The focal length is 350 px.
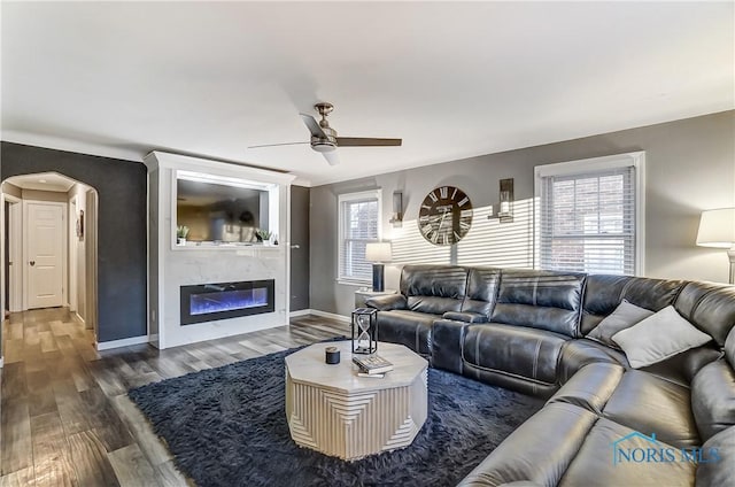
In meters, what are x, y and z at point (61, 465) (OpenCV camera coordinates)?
(-1.76, 1.28, 2.02)

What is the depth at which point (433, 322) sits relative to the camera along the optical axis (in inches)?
142

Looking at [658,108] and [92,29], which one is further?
[658,108]

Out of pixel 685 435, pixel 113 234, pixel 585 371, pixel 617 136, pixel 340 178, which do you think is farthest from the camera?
pixel 340 178

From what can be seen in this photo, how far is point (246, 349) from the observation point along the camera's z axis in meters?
4.27

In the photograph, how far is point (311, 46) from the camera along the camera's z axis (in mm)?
2057

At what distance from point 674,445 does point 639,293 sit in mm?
1828

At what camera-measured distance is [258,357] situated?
12.8 ft

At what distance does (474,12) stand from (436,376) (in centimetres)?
290

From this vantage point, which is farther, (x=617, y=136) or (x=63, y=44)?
(x=617, y=136)

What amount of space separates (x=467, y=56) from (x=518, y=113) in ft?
3.87

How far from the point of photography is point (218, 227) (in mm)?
4918

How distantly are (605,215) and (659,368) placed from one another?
5.68ft

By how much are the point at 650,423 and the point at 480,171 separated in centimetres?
329

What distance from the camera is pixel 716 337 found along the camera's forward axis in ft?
7.00

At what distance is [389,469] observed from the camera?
77.1 inches

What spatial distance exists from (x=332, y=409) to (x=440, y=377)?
5.20 feet

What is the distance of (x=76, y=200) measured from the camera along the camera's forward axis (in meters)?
6.02

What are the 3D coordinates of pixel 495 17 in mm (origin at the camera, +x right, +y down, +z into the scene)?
(651, -1147, 1783)

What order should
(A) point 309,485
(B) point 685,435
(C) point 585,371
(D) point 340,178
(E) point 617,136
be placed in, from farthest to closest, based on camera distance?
(D) point 340,178 > (E) point 617,136 > (C) point 585,371 > (A) point 309,485 > (B) point 685,435

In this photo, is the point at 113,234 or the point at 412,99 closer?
the point at 412,99

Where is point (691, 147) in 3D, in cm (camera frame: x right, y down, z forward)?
(284, -84, 307)

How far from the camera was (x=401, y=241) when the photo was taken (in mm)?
5176
